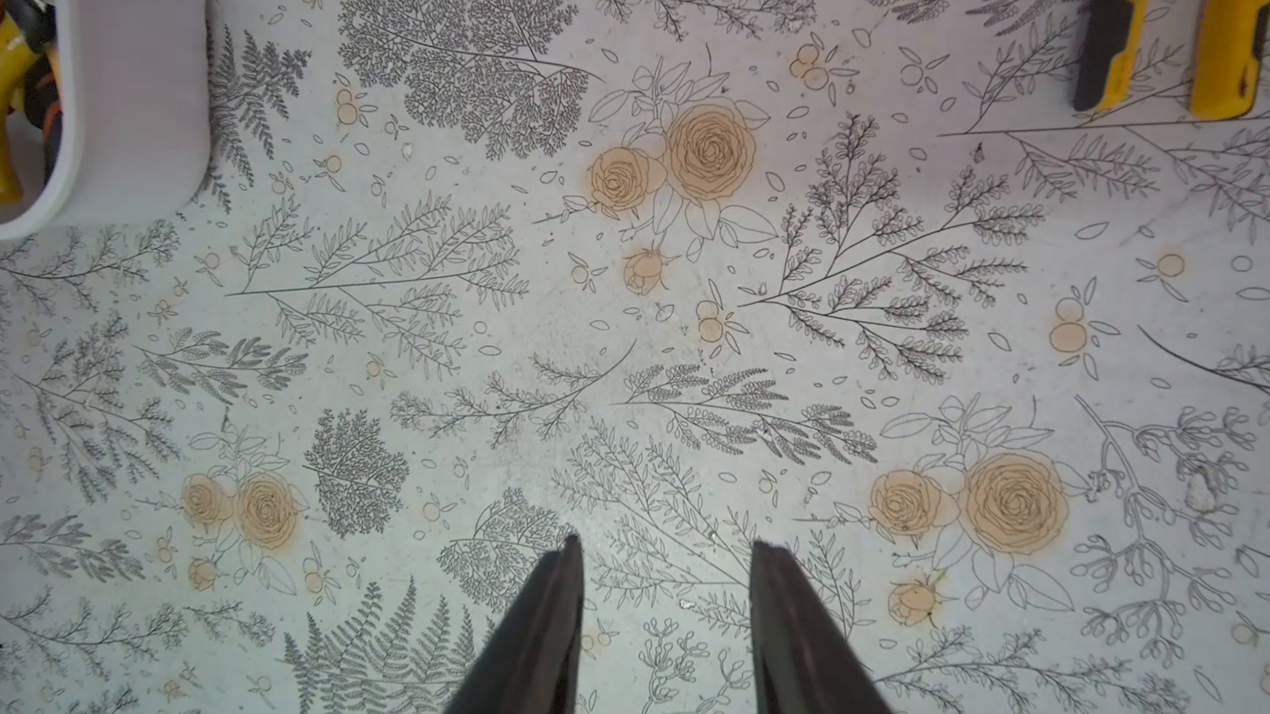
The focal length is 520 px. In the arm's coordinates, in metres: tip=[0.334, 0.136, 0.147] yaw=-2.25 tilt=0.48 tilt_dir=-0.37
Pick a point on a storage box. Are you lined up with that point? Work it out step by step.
Storage box: at (133, 76)
Where the gripper would land: (709, 408)
Offset right in the image: about -0.259 m
Offset up in the image: about 0.136 m
Image right, in the arm's axes = (cos(yaw), sin(yaw)) = (cos(-2.25), sin(-2.25)) = (-0.628, -0.778)
Image up, in the arm's axes = (-sin(yaw), cos(yaw)) = (0.778, -0.628)
Move = offset right * image right + offset up * image up = -0.259 * (-0.628, -0.778) + 0.136 * (0.778, -0.628) = (0.268, 0.116) m
New position = tip + move = (0.334, 0.136) + (0.268, 0.116) = (0.602, 0.252) m
Distance to move = sqrt(0.268^2 + 0.116^2) = 0.292 m
Lined up (within 0.02 m)? 0.292 >= 0.02, so no
